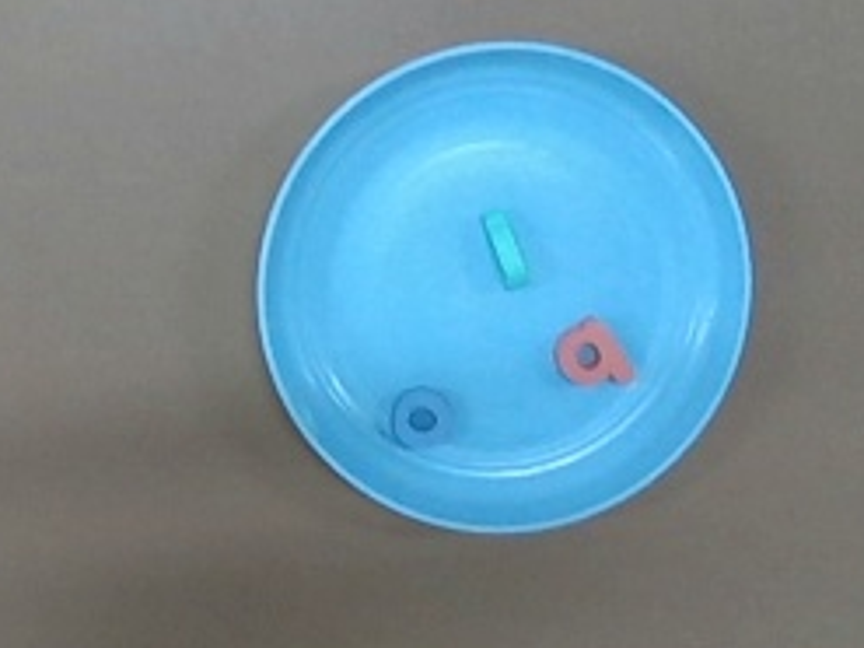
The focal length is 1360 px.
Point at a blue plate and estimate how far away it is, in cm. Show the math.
Location: (505, 257)
Opposite edges: (260, 287), (750, 287)
Span in pixels = 750 - 260 = 490 px
Physical span ≈ 19.6 cm
Depth = focal length · physical span / span in pixels = 1360 · 19.6 / 490 = 54.4 cm
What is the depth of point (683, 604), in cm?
58.6
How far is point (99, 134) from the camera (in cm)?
55.7
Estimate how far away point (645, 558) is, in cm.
58.3
